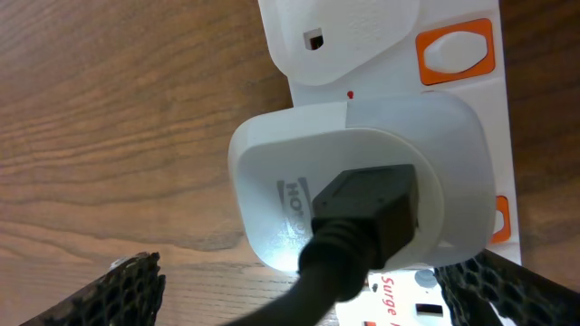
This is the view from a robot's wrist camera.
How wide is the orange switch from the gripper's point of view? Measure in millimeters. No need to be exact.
Approximately 21 mm.
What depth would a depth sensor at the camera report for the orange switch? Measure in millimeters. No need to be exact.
Approximately 84 mm.
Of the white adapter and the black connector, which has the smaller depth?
The black connector.
